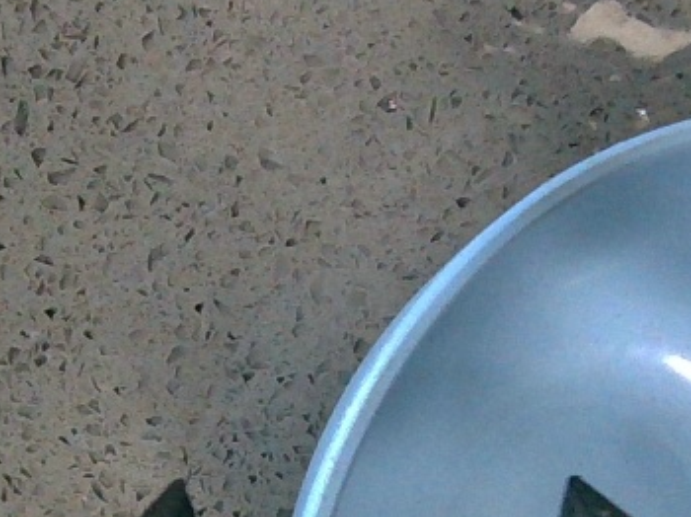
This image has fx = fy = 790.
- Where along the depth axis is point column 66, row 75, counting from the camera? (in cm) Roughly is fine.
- 12 cm
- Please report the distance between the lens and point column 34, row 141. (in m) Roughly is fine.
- 0.12 m
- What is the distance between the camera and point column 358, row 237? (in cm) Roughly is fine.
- 13 cm
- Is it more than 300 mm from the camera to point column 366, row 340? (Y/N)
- N
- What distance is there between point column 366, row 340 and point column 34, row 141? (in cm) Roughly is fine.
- 6 cm
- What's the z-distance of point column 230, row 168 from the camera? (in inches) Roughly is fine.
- 5 in
